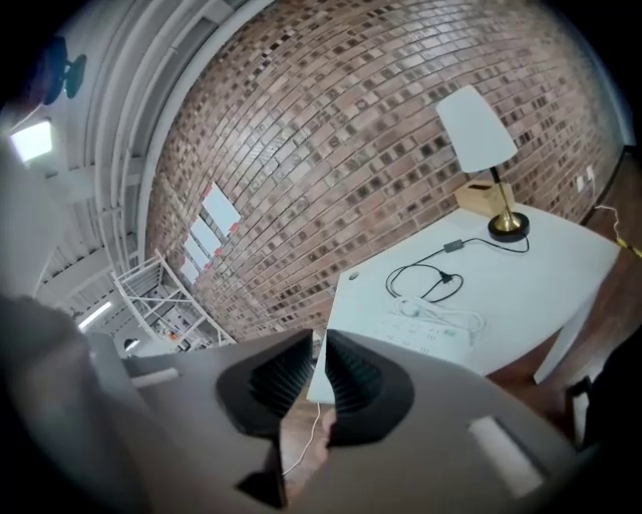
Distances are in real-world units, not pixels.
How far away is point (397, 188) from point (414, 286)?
420 millimetres

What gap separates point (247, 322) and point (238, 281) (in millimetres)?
506

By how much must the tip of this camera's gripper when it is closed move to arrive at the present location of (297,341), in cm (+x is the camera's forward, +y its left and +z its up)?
(-1.6, 0.8, -0.4)

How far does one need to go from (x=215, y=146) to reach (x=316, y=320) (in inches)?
51.47

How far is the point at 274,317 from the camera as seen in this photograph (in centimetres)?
114.5

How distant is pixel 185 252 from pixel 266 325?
1029mm

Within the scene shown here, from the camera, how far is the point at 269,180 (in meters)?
0.693

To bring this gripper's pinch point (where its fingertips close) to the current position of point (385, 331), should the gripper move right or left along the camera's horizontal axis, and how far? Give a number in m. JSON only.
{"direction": "right", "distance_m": 0.168}

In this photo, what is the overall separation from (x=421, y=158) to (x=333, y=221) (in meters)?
0.480

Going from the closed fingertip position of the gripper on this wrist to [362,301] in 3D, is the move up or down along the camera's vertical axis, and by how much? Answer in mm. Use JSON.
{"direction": "down", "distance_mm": 109}

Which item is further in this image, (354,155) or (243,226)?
(243,226)

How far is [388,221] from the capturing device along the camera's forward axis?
2.101ft

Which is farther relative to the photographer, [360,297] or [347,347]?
[360,297]

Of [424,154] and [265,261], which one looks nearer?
[424,154]

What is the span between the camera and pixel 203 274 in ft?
3.914

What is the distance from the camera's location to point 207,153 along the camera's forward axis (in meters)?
0.695

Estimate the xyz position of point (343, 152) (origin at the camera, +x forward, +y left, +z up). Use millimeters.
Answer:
(564, -101, 437)

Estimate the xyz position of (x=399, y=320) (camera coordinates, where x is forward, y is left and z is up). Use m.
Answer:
(0.321, -0.192, -0.157)

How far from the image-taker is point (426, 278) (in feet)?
1.265

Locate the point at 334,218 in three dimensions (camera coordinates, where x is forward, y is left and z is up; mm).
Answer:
(699, -70, 175)

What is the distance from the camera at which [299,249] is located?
2.682ft

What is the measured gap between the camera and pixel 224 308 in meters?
1.331

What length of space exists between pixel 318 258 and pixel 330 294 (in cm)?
24.8

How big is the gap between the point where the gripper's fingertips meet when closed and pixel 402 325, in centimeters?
30.3

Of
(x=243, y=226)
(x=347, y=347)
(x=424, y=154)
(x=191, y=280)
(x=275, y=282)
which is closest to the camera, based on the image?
(x=347, y=347)

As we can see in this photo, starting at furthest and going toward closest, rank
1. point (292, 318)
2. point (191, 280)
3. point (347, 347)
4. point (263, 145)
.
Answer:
point (191, 280) > point (292, 318) > point (263, 145) > point (347, 347)

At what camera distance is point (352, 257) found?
0.759m
